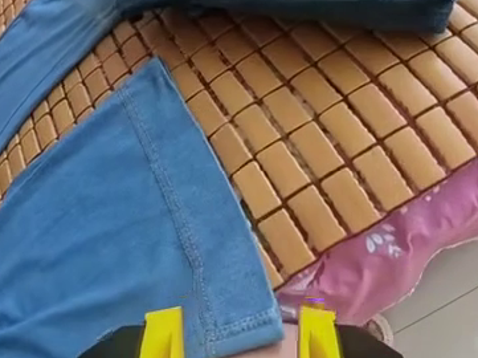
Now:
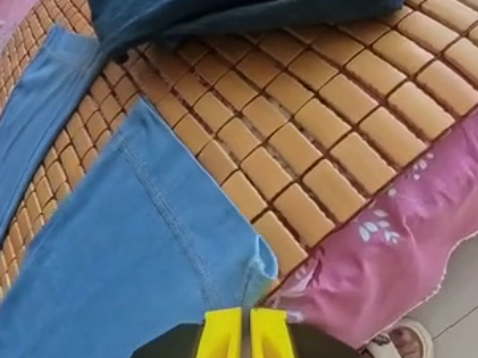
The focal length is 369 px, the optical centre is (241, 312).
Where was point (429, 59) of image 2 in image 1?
[462, 88]
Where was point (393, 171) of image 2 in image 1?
[411, 193]
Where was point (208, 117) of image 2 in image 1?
[225, 98]
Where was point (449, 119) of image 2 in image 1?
[471, 152]
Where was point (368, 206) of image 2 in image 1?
[381, 221]
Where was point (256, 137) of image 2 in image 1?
[275, 130]
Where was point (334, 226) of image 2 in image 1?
[345, 234]
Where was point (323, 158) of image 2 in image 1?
[344, 166]
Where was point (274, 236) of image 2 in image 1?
[284, 234]
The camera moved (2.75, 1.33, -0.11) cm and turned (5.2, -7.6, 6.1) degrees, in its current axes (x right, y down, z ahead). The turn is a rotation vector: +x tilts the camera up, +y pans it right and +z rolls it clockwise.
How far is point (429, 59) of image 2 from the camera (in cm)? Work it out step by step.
Same point in image 1: (462, 88)
Lens distortion: too large to triangulate
Depth ≈ 15.1 cm
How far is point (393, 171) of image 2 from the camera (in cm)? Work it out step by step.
Same point in image 1: (411, 193)
Lens distortion: too large to triangulate
Depth ≈ 16.3 cm
